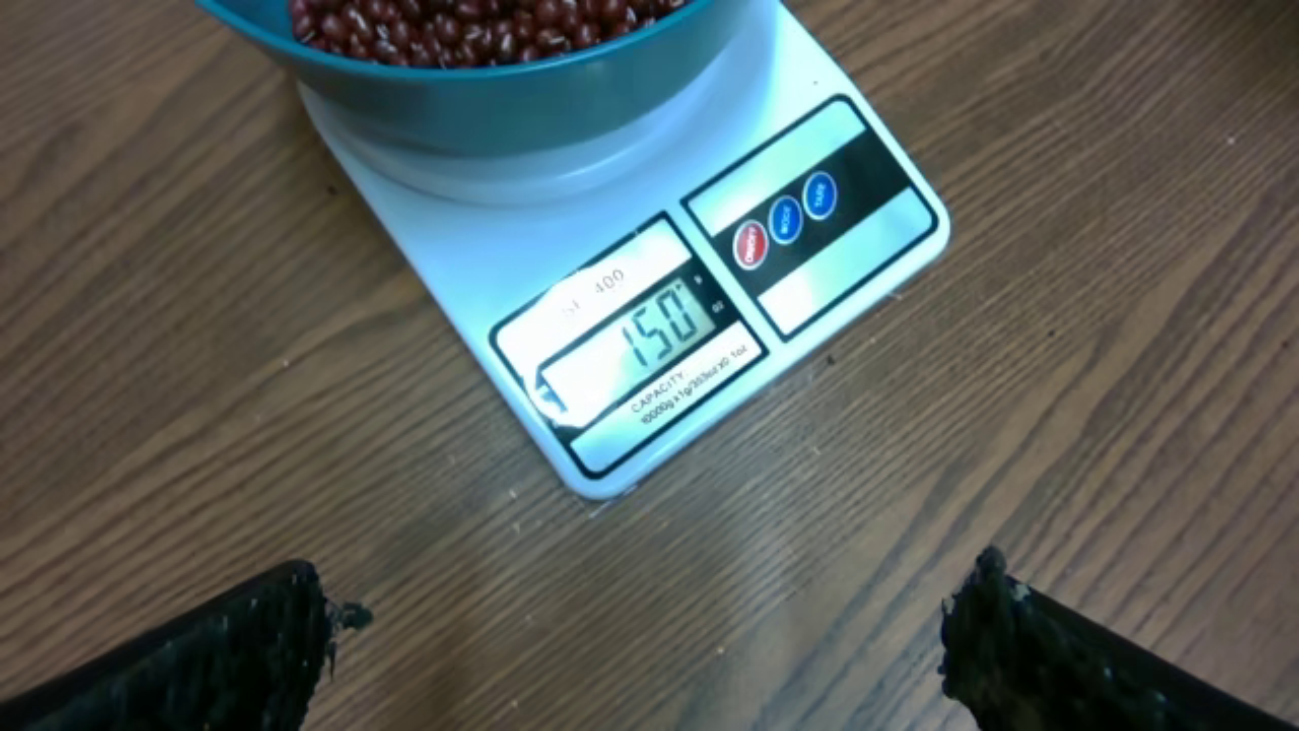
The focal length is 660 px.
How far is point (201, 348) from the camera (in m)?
0.22
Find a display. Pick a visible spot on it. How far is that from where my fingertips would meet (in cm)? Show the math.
Where the fingertips would meet: at (645, 601), depth ≈ 9.5 cm
Display: at (664, 323), depth ≈ 20.4 cm
Ahead = object depth - fingertip depth = 20.4 - 9.5 = 10.9 cm
Right of the fingertips ≈ 0.5 cm
Down from the fingertips ≈ -4.7 cm
Straight-line distance = √(ahead² + right² + down²) = √(10.9² + 0.5² + (-4.7)²) = 11.9 cm
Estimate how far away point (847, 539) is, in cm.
20.9
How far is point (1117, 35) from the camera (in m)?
0.25
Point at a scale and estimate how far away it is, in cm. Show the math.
Location: (646, 260)
Edge pixels: (443, 305), (810, 36)
Span in pixels = √((810 - 443)² + (305 - 36)²) = 455 px
Real span ≈ 15.0 cm
Distance = focal length × real span / span in pixels = 660 × 15.0 / 455 = 21.8 cm
